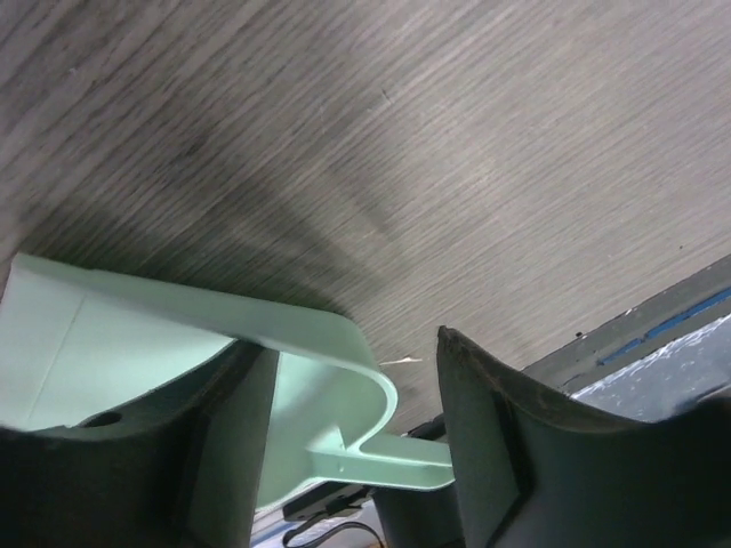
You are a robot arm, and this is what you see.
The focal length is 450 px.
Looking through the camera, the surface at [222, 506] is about 92 mm away.
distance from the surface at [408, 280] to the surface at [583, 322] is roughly 144 mm
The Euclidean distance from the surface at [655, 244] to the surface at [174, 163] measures 212 mm.
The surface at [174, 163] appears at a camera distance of 100 mm.
